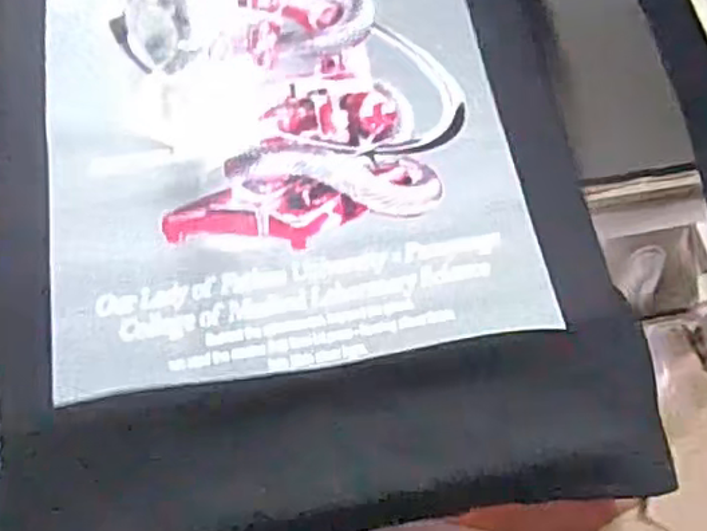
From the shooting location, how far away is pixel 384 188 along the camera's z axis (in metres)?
0.566

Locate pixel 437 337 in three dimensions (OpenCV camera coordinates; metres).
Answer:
(0.055, 0.044, 0.526)

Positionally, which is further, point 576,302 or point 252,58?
point 252,58

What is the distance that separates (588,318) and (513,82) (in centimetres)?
18.6

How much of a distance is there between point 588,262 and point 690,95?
0.232 metres

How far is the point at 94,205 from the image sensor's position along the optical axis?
0.563 metres

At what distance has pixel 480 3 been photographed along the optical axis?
0.614 m

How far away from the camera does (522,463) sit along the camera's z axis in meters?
0.512

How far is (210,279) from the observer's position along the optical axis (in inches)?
21.53

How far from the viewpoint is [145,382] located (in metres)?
0.523

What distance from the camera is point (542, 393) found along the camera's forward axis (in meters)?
0.518

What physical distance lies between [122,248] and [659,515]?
1108 millimetres

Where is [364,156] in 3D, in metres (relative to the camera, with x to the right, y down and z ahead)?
(0.009, -0.081, 0.576)

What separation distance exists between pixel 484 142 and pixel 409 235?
9.3 centimetres

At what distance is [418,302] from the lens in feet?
1.755

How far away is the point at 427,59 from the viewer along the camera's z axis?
0.603m

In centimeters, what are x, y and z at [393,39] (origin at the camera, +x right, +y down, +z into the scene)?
(3.1, -17.9, 61.2)

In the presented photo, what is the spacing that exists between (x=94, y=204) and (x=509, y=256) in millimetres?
291

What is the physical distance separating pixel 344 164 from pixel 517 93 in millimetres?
142
